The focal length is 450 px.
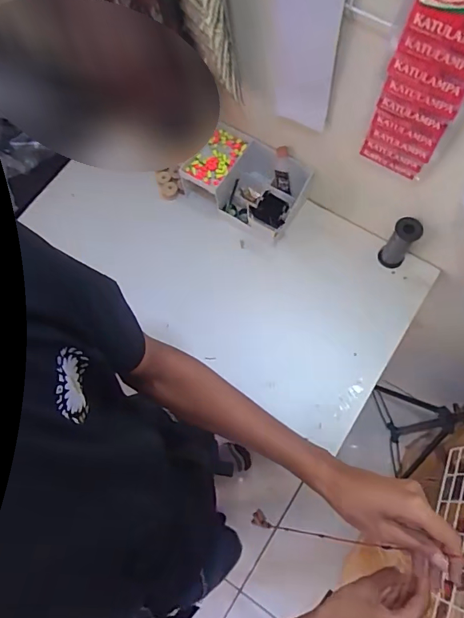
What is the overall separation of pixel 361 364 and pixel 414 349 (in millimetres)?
350

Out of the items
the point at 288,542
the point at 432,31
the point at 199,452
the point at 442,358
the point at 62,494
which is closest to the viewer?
the point at 62,494

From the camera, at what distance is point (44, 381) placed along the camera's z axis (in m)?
0.31

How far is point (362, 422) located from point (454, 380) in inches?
17.18

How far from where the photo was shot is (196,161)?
0.90 metres

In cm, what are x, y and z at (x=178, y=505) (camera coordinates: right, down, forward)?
(-6.4, 23.7, 53.8)

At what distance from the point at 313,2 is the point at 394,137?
0.710 feet

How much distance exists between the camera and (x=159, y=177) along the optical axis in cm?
97.0

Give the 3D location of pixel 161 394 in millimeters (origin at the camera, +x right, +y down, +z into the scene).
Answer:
(-81, 99, 511)

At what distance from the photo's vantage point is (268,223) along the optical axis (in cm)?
82.7

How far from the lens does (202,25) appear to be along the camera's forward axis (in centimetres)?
62.1

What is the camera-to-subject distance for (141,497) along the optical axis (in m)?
0.44

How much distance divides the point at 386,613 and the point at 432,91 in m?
0.61

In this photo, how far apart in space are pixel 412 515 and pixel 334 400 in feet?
1.22

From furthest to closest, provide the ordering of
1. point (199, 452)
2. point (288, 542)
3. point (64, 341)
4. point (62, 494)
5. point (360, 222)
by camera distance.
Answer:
point (288, 542), point (360, 222), point (199, 452), point (64, 341), point (62, 494)

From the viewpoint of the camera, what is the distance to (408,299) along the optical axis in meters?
0.86

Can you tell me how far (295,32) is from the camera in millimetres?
617

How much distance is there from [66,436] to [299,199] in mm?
747

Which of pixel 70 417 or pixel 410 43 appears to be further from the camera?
pixel 410 43

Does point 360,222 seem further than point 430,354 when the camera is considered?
No

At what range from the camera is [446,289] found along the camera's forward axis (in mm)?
919

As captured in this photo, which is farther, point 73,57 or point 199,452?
point 73,57

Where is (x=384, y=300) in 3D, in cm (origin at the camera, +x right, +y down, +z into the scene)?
(29.6, -1.7, 86.6)
